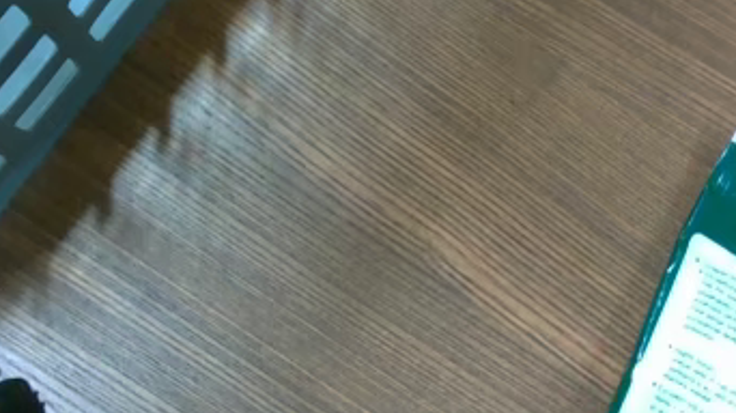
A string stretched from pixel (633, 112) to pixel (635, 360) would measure 3.9 inches.
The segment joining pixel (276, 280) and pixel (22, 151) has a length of 3.8 inches.
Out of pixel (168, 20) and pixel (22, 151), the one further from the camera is pixel (168, 20).
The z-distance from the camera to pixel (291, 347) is 10.4 inches.
